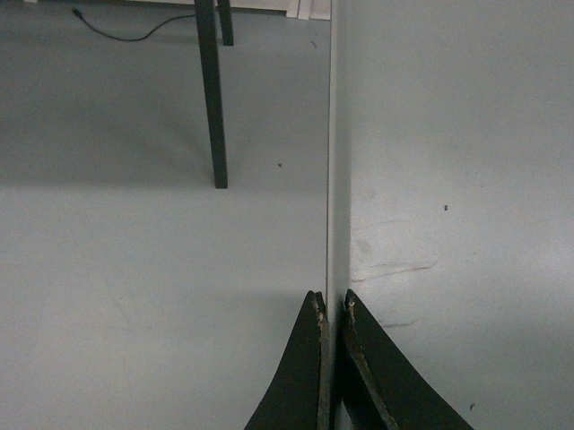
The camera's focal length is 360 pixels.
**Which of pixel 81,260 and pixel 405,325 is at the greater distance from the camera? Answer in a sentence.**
Of the two, pixel 81,260 and pixel 405,325, the farther is pixel 81,260.

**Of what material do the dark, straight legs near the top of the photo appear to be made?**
The dark legs appear to be made of metal.

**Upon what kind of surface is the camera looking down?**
The camera is looking down upon a smooth, grey floor with a few marks and specks.

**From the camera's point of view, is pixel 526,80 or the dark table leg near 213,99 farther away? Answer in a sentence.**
As for the dark table leg near 213,99 and pixel 526,80, the farther away is the dark table leg near 213,99.

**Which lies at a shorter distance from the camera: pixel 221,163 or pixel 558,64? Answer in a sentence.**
Comparing pixel 221,163 and pixel 558,64, the smaller distance from the camera belongs to pixel 558,64.

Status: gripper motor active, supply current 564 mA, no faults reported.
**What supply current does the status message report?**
The status message reports a supply current of 564 mA.

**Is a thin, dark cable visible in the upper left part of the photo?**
Yes, it is.

